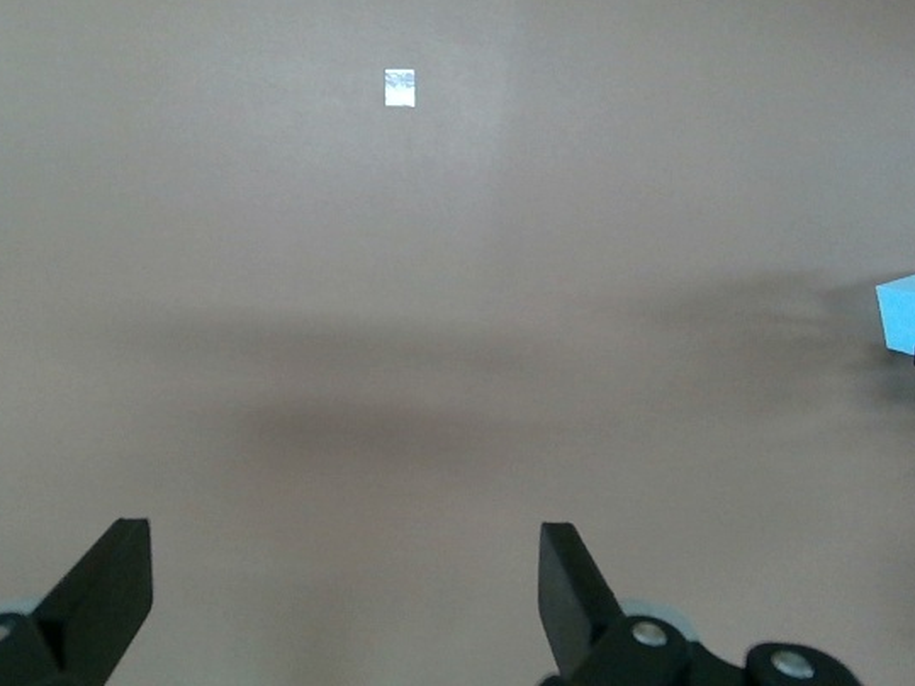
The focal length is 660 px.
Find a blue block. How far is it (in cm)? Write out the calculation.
Pixel: (902, 299)
Opposite edges: (901, 279), (901, 350)
Span in the image = 350 - 279 = 71 px
Physical span ≈ 6.4 cm
Depth = focal length * physical span / span in the image = 660 * 6.4 / 71 = 59.5 cm
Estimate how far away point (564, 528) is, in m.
0.146
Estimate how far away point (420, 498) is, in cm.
60.9
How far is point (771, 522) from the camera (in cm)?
62.3
